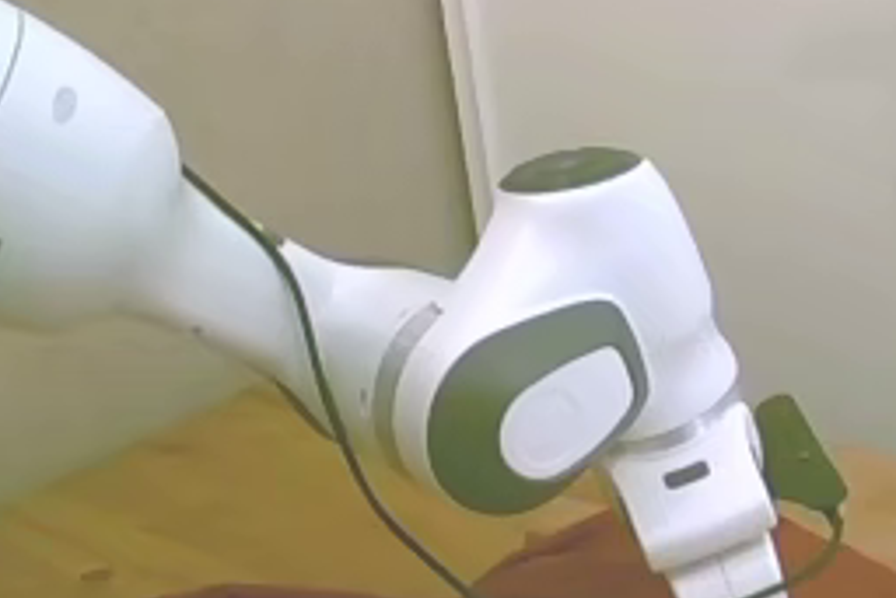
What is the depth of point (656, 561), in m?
0.618
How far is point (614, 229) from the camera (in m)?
0.613
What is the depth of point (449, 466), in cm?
57.6
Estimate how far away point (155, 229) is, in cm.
49.8
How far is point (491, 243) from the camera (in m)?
0.618
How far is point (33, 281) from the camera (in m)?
0.465
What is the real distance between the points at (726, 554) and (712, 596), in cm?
2.0
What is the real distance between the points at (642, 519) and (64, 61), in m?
0.328
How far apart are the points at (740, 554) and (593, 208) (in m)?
0.173
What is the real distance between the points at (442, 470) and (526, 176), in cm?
13.9
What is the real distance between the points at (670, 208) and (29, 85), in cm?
29.4
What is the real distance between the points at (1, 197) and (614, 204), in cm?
26.6
